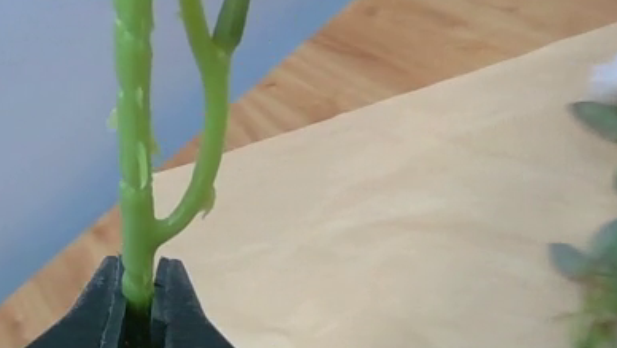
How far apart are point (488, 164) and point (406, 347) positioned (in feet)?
0.51

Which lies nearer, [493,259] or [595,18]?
[493,259]

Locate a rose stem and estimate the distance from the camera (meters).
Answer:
(134, 112), 0.103 meters

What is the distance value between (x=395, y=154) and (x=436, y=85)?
0.08 metres

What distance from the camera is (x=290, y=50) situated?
0.75m

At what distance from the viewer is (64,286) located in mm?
619

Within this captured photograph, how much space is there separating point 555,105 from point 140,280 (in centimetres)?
49.4

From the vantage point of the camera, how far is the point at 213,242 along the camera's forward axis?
0.59 m

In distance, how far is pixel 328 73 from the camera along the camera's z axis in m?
0.67

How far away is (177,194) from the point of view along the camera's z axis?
0.64 m

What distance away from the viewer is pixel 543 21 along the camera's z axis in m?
0.61

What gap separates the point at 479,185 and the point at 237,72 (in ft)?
0.97

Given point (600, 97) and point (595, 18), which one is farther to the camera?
point (595, 18)

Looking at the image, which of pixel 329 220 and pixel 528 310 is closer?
pixel 528 310

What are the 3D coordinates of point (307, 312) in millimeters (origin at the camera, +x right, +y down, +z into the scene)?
(-2, 103, 517)

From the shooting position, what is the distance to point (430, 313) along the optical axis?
0.48 metres

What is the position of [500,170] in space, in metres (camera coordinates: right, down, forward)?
(0.137, -0.002, 0.538)

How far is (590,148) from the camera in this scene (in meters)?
0.53
